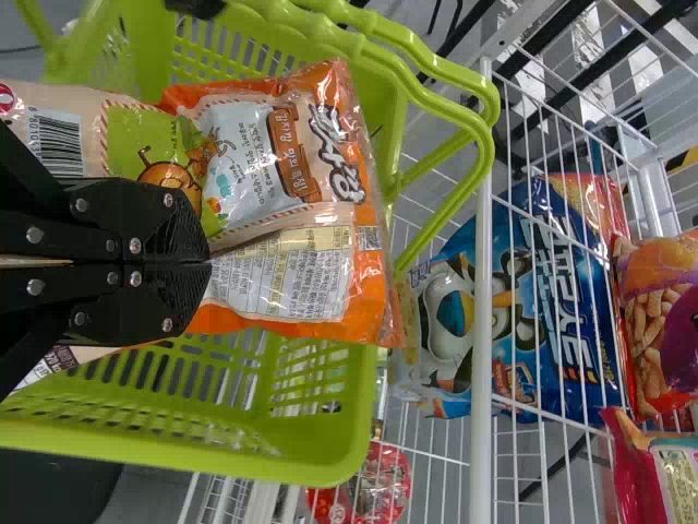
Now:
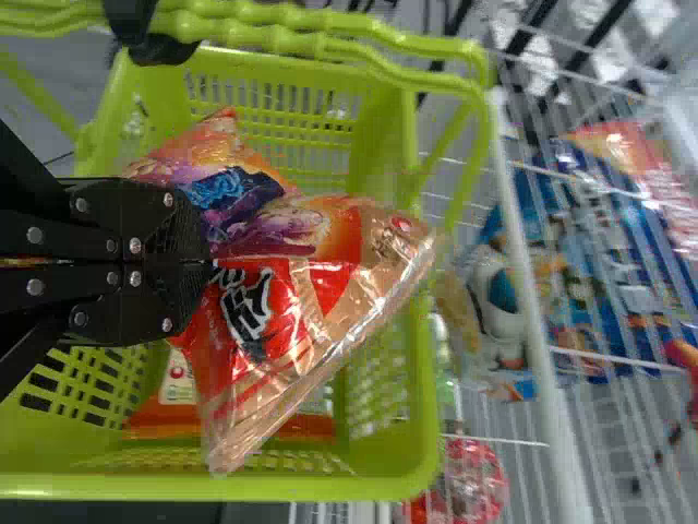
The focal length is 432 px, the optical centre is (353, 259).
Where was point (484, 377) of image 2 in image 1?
[415, 389]
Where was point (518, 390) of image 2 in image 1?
[444, 408]
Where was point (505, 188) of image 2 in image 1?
[485, 221]
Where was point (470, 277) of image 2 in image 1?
[424, 291]
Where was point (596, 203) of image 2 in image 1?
[560, 251]
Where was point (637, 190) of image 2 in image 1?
[599, 248]
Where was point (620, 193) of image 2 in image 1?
[583, 248]
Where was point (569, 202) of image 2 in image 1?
[536, 243]
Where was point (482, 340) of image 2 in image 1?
[421, 353]
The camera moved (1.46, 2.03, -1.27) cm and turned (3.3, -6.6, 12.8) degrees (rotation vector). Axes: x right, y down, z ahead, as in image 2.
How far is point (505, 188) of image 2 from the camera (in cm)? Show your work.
In image 1: (485, 221)
Lens distortion: small
With the camera's turn undone = (485, 221) rotated by (-3.3, 6.6, -12.8) degrees = (531, 210)
Disparity in x = 531 - 505 = 26 px
Pixels from centre = 531 - 353 = 178 px
Depth = (focal length · move right - pixels from centre · move ahead) / disparity = (432 · 1.46 - 178 · (-1.27)) / 26 = (630.72 - (-226.06)) / 26 = 856.78 / 26 = 33.0 cm
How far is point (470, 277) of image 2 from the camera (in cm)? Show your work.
In image 1: (424, 291)
Lens distortion: small
With the camera's turn undone = (424, 291) rotated by (-3.3, 6.6, -12.8) degrees = (485, 294)
Disparity in y = 294 - 277 = 17 px
Pixels from centre = 294 - 259 = 35 px
Depth = (focal length · move down - pixels from centre · move ahead) / disparity = (432 · 2.03 - 35 · (-1.27)) / 17 = (876.96 - (-44.45)) / 17 = 921.41 / 17 = 54.2 cm
